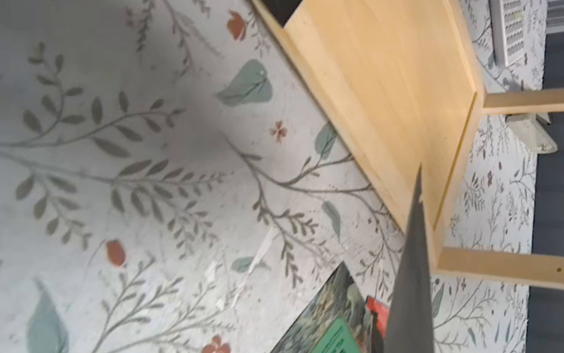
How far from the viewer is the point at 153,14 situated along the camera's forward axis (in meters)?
0.204

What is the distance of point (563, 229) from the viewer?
0.644 meters

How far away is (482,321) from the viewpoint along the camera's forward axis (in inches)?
18.31

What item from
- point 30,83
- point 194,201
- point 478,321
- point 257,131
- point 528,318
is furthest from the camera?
point 528,318

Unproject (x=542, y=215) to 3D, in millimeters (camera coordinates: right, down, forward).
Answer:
(421, 59, 672)

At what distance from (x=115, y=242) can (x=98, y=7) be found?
3.05 inches

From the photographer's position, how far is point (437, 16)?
0.335m

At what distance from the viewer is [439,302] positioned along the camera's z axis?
38.9 centimetres

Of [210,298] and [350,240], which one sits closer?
[210,298]

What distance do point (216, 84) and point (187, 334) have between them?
0.101 m

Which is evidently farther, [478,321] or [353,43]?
[478,321]

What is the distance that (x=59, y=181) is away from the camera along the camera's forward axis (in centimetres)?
18.1

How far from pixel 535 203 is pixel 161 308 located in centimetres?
66.4

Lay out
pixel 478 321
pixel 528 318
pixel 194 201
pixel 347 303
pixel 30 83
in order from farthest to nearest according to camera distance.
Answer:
pixel 528 318
pixel 478 321
pixel 347 303
pixel 194 201
pixel 30 83

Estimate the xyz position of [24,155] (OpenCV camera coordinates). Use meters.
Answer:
(-0.075, -0.005, 0.174)

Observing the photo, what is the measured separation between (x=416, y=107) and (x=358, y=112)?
73 millimetres

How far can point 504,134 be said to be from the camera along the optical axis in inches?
20.48

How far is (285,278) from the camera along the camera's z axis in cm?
25.4

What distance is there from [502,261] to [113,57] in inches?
10.00

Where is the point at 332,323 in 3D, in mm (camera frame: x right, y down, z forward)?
(31, 82, 276)

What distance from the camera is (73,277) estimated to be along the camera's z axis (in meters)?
0.183

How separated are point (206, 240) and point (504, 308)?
0.451m

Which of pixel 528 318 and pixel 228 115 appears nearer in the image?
pixel 228 115
